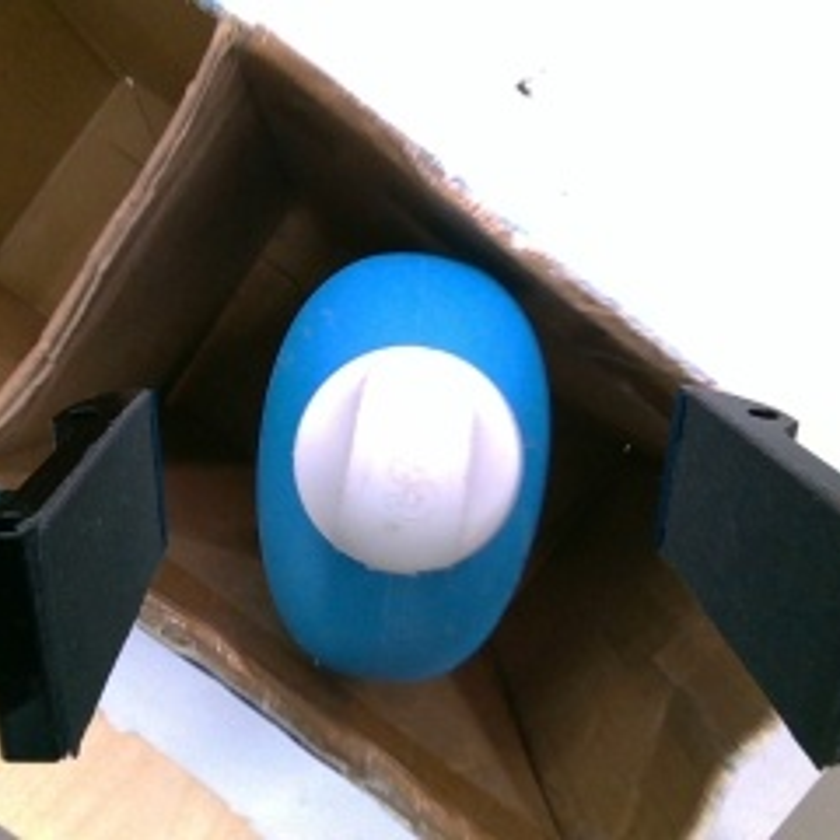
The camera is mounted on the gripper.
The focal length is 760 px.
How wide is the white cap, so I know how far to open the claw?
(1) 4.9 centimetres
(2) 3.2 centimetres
(2)
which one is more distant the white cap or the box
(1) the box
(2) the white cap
(1)
